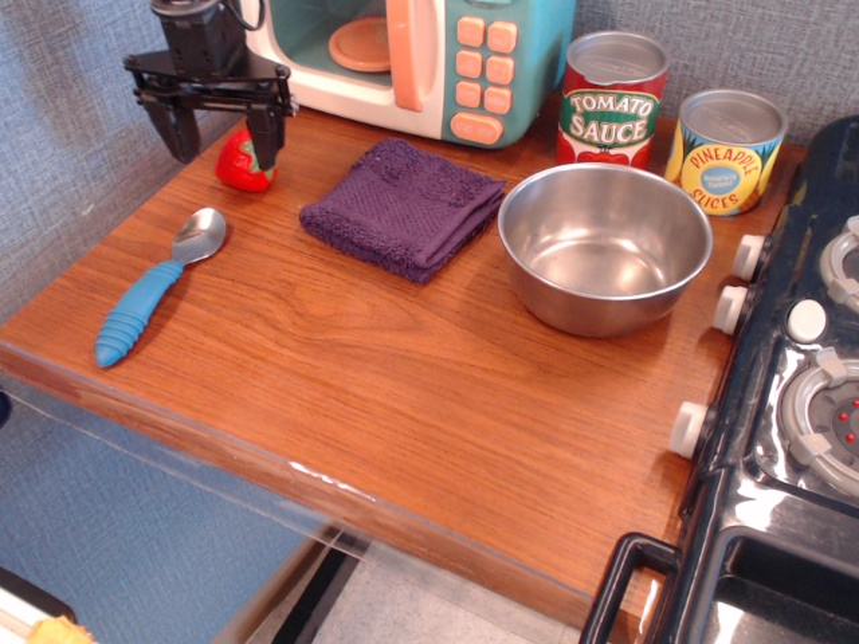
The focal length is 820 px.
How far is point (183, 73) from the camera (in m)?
0.470
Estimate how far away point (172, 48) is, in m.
0.458
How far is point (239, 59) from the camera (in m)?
0.481
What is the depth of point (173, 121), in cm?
50.1
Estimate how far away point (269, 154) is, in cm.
50.3
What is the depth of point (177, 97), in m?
0.493
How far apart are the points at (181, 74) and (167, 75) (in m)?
0.011
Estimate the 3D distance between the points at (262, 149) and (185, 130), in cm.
5.7
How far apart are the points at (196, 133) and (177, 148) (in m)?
0.025
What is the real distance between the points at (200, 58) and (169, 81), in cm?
4.8
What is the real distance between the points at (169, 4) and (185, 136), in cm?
9.9
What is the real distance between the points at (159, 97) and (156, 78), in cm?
1.3
